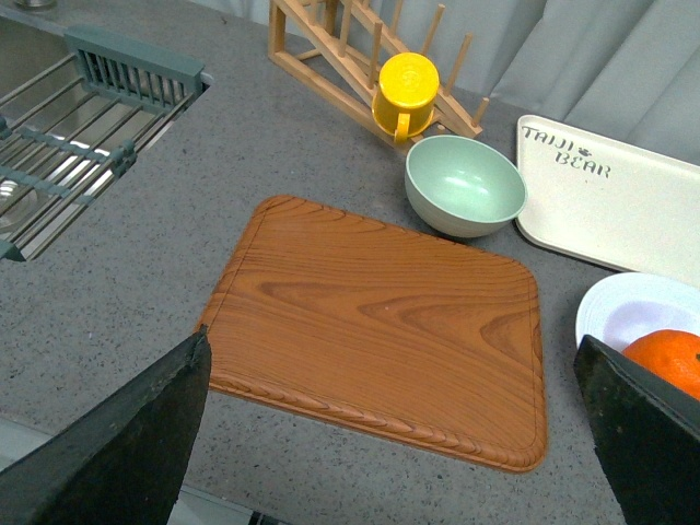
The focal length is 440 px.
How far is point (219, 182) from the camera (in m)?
0.48
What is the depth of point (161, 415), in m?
0.08
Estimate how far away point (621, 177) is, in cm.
62.5
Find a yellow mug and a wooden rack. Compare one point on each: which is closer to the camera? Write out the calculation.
Yellow mug: at (409, 79), depth ≈ 47.8 cm
Wooden rack: at (358, 68), depth ≈ 56.5 cm
Compare the depths: 47.8 < 56.5
Answer: yellow mug
